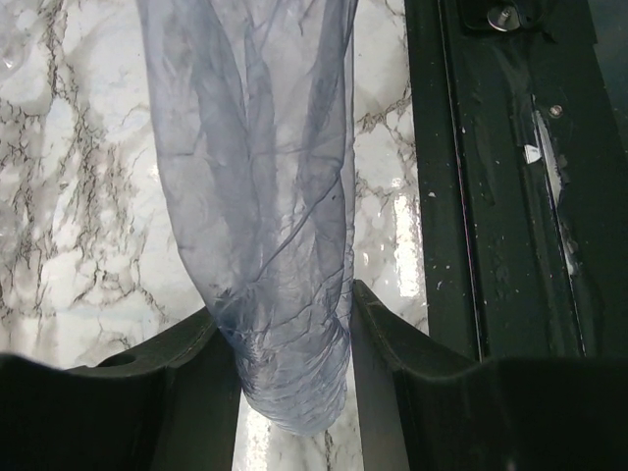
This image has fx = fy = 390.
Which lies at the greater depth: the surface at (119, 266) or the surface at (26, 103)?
the surface at (26, 103)
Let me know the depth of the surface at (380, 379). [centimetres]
roughly 8.0 centimetres
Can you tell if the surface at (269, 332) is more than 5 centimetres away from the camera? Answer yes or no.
yes
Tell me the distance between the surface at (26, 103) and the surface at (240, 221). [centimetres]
roughly 34.9 centimetres
